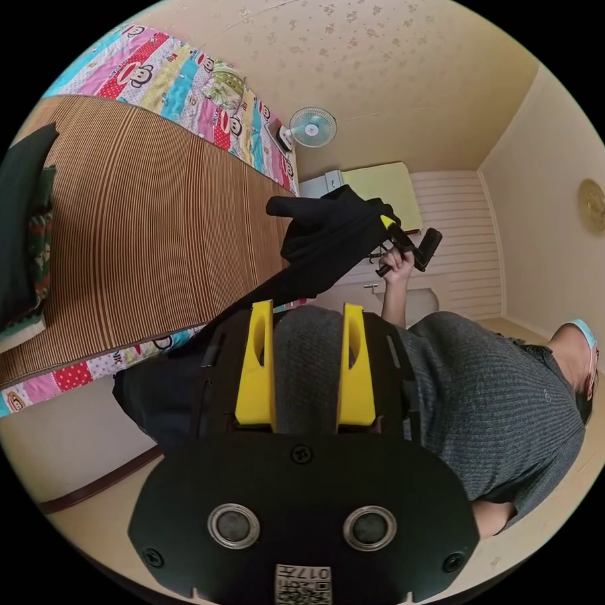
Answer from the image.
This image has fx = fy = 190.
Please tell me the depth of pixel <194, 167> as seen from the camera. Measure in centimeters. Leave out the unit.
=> 51.1
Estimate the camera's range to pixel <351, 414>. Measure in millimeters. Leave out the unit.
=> 61
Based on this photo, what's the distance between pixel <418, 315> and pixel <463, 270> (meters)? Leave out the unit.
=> 0.872
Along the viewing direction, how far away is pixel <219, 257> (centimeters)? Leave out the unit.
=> 63.8
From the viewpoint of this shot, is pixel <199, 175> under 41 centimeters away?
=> No.
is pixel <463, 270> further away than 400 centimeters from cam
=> No.
